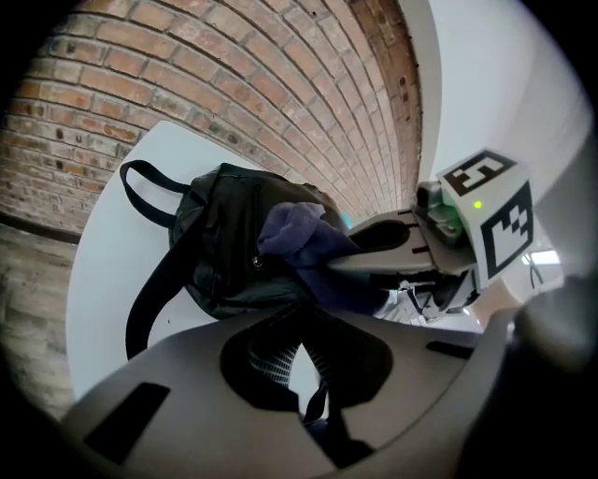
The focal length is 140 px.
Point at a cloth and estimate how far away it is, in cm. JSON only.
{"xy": [295, 233], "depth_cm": 12.8}
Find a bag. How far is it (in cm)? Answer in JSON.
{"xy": [212, 258], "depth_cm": 13.6}
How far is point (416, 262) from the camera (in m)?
0.09
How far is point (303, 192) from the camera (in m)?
0.28
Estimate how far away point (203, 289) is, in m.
0.11
